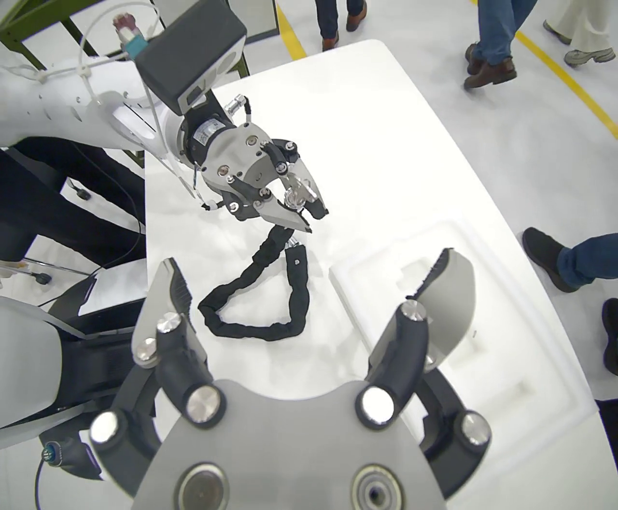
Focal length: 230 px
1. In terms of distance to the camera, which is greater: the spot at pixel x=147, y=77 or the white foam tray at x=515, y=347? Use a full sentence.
Looking at the spot at pixel x=147, y=77 and the white foam tray at x=515, y=347, the one further back is the white foam tray at x=515, y=347.
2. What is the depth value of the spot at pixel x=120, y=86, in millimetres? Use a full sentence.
Relative to the camera, the spot at pixel x=120, y=86 sits at a depth of 229 millimetres.
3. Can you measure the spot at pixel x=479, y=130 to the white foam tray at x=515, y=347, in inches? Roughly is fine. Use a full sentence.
The estimated distance from the white foam tray at x=515, y=347 to the spot at pixel x=479, y=130 is 51 inches.
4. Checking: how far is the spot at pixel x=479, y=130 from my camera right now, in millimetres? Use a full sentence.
The spot at pixel x=479, y=130 appears at a camera distance of 1095 millimetres.
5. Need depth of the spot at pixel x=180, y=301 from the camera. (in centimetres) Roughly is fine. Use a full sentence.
From the lens, the spot at pixel x=180, y=301 is about 10 centimetres away.
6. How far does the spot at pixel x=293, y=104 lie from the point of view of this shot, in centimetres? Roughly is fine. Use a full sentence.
In this image, the depth of the spot at pixel x=293, y=104 is roughly 48 centimetres.
